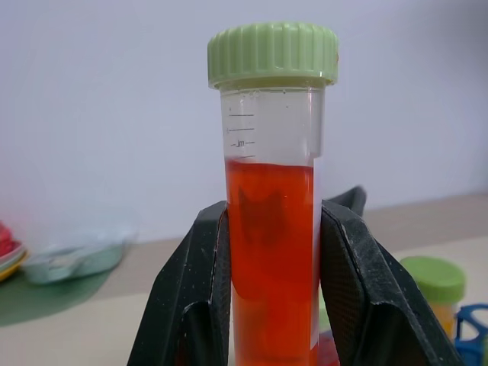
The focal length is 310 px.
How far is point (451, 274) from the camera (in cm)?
16.7
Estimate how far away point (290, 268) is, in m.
0.08
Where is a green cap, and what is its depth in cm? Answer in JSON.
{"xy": [277, 49], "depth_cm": 6.5}
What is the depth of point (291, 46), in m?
0.07
